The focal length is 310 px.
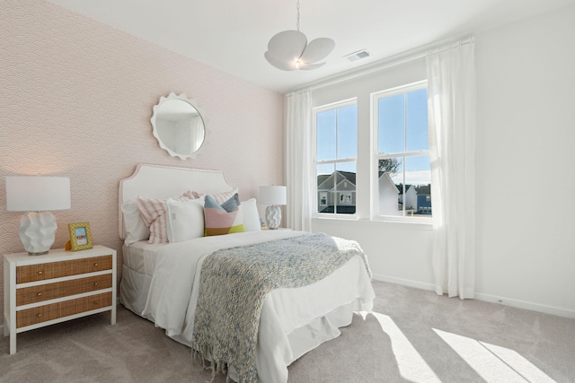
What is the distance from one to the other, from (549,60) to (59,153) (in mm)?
4512

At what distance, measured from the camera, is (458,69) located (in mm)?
3256

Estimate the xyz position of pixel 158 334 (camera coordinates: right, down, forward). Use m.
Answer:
(-1.01, 1.11, 2.41)

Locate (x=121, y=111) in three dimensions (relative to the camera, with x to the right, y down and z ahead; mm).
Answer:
(-1699, -819, 3170)

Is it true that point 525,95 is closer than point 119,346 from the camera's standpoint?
No

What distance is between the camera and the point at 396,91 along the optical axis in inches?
155

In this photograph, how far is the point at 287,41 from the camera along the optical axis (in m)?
2.22

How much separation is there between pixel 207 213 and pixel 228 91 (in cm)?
203

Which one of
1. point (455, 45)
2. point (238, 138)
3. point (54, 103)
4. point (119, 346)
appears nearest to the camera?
point (119, 346)

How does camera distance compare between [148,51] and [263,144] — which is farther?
[263,144]

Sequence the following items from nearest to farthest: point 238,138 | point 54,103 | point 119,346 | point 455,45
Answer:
point 119,346 → point 54,103 → point 455,45 → point 238,138

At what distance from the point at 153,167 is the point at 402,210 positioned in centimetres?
302

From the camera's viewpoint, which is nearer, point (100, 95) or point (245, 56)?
point (100, 95)

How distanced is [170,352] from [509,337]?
8.19 feet

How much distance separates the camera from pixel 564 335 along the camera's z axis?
7.73 ft

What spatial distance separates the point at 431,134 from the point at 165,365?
3312mm

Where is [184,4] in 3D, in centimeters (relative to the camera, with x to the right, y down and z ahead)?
(-91, -165, 273)

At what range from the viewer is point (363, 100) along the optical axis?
4148 millimetres

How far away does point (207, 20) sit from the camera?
2.96m

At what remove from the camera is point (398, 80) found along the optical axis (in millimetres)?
3830

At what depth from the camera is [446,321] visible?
104 inches

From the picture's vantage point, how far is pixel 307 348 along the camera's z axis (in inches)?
83.0

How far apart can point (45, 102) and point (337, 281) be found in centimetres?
289
